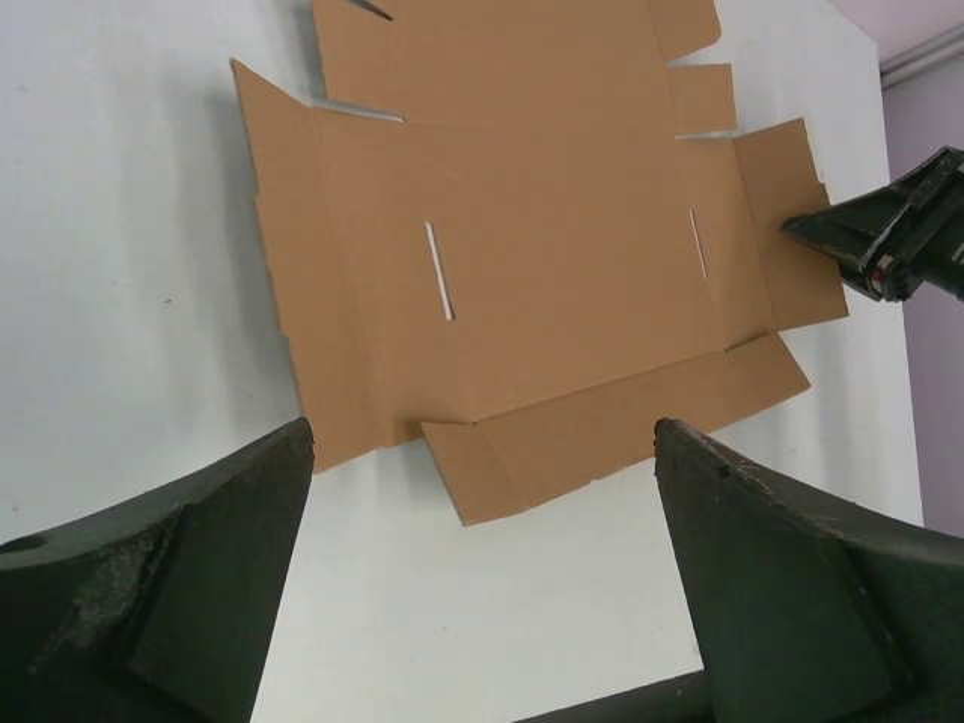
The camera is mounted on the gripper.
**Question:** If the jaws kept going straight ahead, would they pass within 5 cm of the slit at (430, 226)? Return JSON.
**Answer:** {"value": false}

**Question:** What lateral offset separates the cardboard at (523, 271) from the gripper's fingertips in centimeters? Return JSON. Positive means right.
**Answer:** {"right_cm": 2.6}

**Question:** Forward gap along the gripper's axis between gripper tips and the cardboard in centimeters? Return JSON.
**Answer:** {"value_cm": 19.5}

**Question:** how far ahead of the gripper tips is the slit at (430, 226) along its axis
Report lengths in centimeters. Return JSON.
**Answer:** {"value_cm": 18.9}

